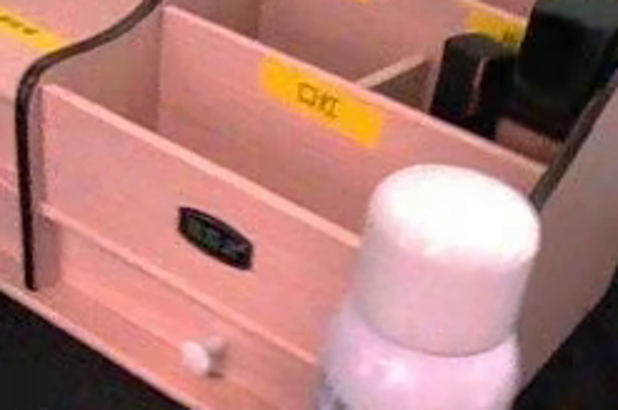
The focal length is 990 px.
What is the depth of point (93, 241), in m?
0.341
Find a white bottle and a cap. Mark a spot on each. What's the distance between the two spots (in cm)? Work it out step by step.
White bottle: at (419, 361), depth ~ 20.0 cm
Cap: at (451, 236), depth ~ 18.9 cm
Gap across the image ~ 2.5 cm
Depth gap = 20.0 - 18.9 = 1.1 cm
Total distance = sqrt(gap across the image**2 + depth gap**2) = sqrt(2.5**2 + 1.1**2) = 2.7 cm
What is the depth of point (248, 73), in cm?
34.9
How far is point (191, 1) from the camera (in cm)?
37.0
